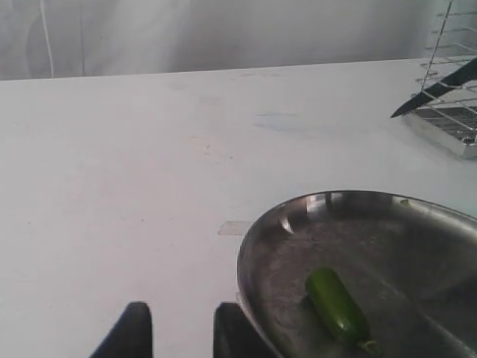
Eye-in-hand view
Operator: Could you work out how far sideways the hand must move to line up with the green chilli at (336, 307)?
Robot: My estimate is 10.1 centimeters right.
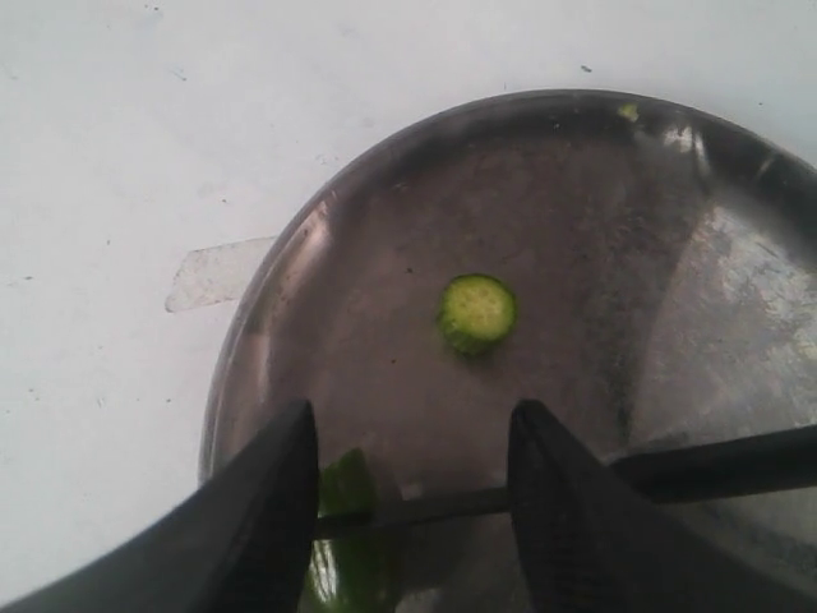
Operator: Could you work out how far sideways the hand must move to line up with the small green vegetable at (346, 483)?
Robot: My estimate is 2.0 centimeters left.
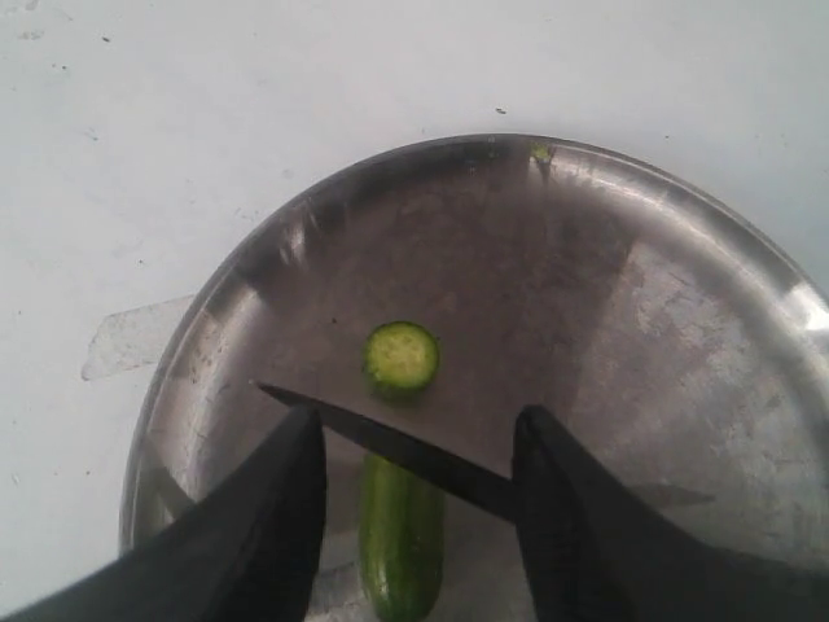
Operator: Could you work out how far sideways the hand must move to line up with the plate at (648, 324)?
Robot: My estimate is 8.7 centimeters right.
